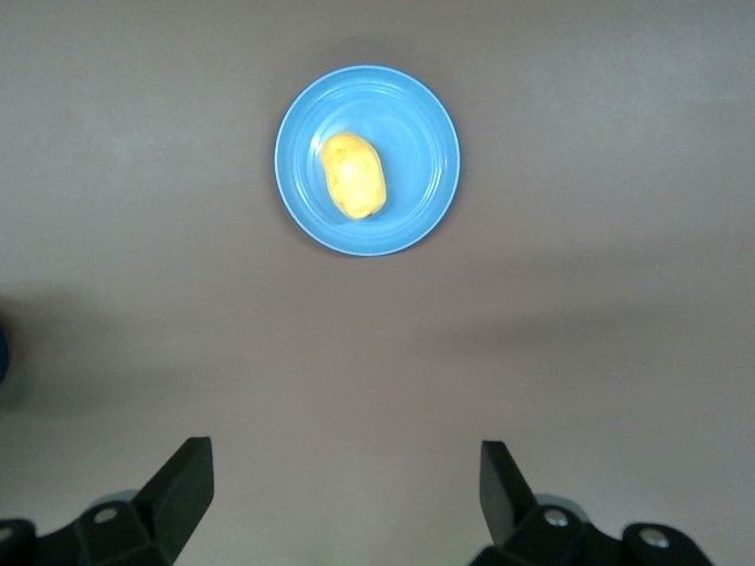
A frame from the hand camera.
the blue plate at pixel (375, 103) separation from fingertips - 16.4 inches
